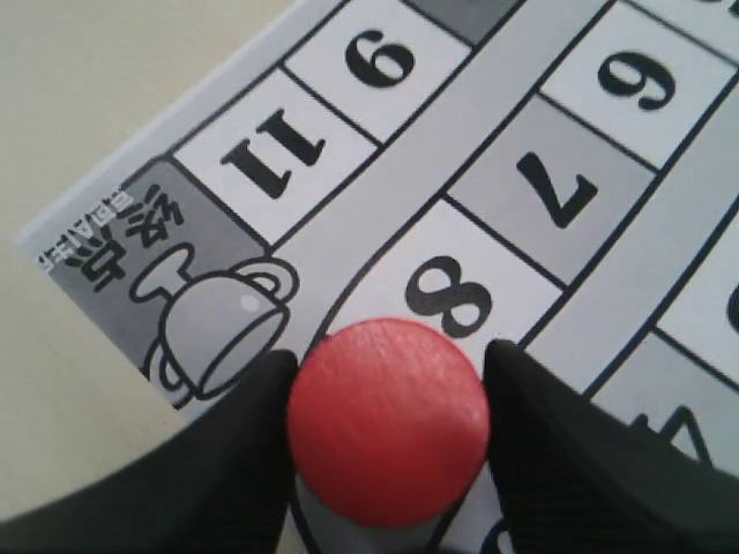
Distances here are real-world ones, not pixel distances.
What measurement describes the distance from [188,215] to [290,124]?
0.041 m

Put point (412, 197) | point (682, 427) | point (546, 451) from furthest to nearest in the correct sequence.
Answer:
point (412, 197) → point (682, 427) → point (546, 451)

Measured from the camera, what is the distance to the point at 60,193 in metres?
0.170

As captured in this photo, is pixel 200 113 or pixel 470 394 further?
pixel 200 113

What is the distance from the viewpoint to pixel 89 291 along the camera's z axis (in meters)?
0.160

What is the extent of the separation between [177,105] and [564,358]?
0.136 meters

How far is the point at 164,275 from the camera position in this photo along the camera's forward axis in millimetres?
160

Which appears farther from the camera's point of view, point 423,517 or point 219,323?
point 219,323

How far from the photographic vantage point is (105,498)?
6.4cm

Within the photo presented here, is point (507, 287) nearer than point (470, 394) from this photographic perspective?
No

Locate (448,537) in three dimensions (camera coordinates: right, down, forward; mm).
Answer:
(19, 66, 134)

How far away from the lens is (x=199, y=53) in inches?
7.27

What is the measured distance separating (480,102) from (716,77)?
0.070 m

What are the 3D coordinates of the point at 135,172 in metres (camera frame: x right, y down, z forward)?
(-0.069, -0.024, 0.171)

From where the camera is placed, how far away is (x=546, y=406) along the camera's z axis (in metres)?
0.087

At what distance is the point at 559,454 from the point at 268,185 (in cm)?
11.5

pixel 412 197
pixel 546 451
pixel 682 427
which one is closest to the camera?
pixel 546 451

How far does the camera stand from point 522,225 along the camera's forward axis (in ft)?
0.522

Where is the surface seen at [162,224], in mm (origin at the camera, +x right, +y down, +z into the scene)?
(-60, -9, 165)

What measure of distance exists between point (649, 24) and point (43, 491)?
0.711ft

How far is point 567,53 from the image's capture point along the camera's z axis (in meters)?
0.178

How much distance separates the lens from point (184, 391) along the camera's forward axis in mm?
149

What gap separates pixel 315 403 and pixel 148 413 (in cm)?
7.2
